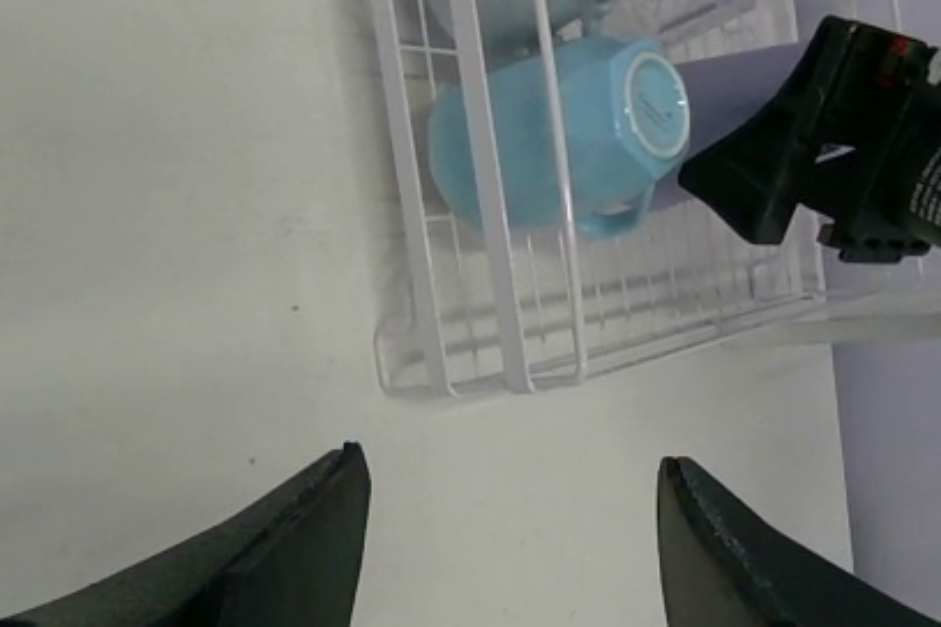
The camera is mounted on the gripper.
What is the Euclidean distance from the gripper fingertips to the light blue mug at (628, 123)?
271 mm.
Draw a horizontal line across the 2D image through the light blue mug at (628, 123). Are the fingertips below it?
Yes.
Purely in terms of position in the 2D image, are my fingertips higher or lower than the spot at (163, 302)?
Lower.
